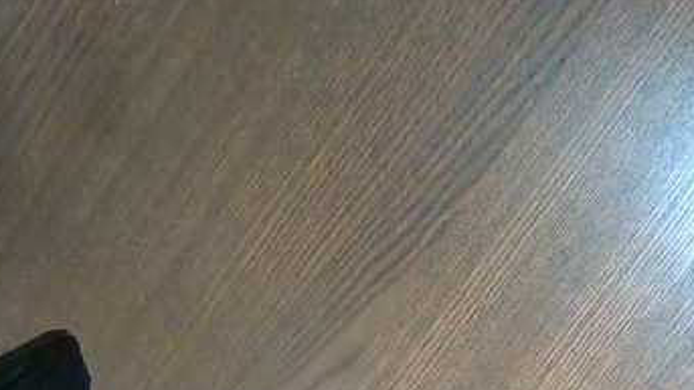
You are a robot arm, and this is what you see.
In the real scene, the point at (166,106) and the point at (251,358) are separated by 0.118 m, point to point.
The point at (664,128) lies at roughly 0.274 m from the camera.
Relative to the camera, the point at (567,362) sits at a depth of 0.298 m.
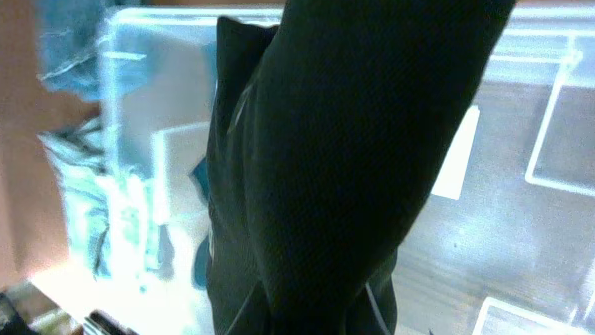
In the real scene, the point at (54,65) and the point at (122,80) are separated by 0.315 m, point to point.
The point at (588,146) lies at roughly 0.220 m from the camera.
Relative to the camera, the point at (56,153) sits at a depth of 0.461 m.
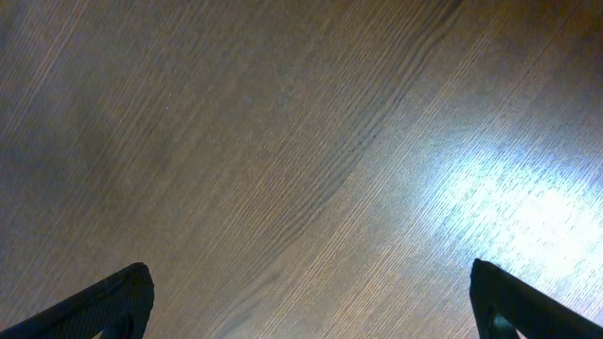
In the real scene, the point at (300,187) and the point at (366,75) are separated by 0.119 m, point to point.
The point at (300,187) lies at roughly 0.286 m from the camera.
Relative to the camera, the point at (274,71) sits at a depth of 0.275 m.
